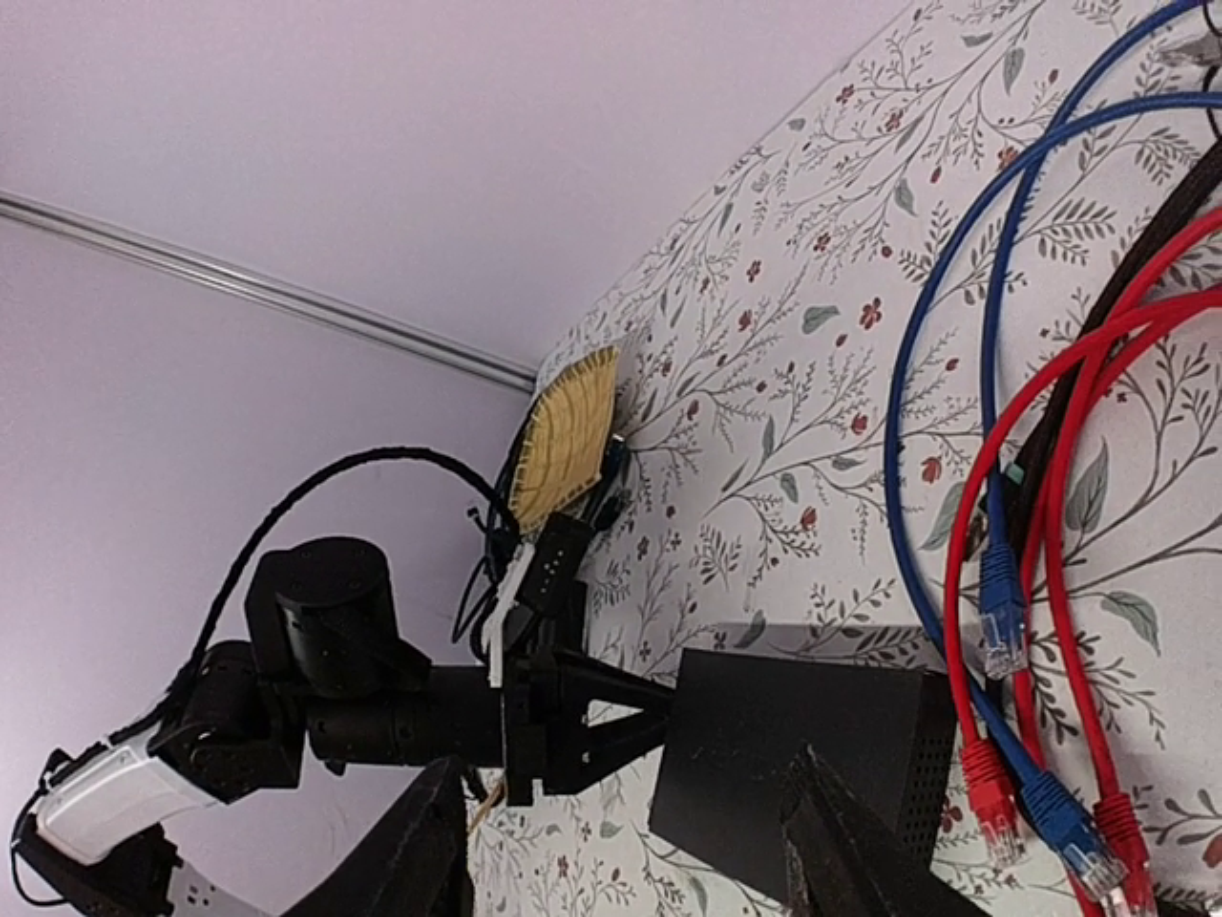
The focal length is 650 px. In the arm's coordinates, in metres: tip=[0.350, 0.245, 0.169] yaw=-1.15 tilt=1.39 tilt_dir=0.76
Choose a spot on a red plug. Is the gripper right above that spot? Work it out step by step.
Red plug: pixel (990, 793)
Going straight down, the gripper lands at: (1039, 789)
Error right in the image ≈ -0.020 m
Error up in the image ≈ 0.006 m
Image right, in the arm's axes = (cos(yaw), sin(yaw)) = (cos(-1.15), sin(-1.15)) = (0.408, -0.913)
Image up, in the arm's axes = (-sin(yaw), cos(yaw)) = (0.913, 0.408)
Move = error right * image right + error up * image up = -0.020 * (0.408, -0.913) + 0.006 * (0.913, 0.408) = (-0.003, 0.021) m
Target = tip + move = (0.350, 0.245) + (-0.003, 0.021) = (0.347, 0.266) m
Distance to move = sqrt((-0.003)^2 + 0.021^2) = 0.021 m
Lined up (within 0.02 m)? 0.021 >= 0.02, so no
